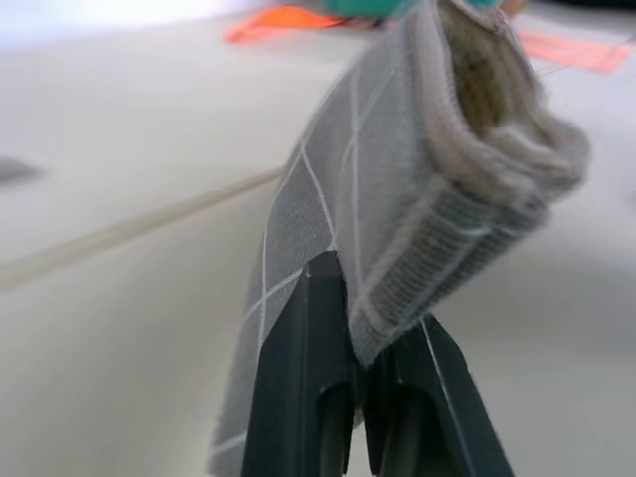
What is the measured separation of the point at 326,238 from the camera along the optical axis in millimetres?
102

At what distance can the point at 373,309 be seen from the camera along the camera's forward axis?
0.063m

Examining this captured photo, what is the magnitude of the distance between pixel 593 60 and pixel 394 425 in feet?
2.076

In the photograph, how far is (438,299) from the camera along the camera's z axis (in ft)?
0.209

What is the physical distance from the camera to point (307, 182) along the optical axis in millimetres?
119

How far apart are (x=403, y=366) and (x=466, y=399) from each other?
1.1 centimetres

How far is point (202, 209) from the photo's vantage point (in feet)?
0.763

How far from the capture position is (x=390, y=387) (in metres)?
0.059

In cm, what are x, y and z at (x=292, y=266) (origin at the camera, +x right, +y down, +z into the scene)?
(-0.7, 0.8, 11.2)

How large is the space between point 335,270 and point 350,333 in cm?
1.4

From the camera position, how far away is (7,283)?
0.186 m

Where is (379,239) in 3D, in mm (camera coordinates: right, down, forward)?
(10, 0, 65)

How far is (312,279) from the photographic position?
0.071 m

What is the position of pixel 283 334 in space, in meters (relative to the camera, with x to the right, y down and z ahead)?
(-0.005, 0.015, 0.063)

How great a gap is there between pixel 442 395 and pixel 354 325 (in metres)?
0.017

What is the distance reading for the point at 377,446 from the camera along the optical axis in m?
0.066
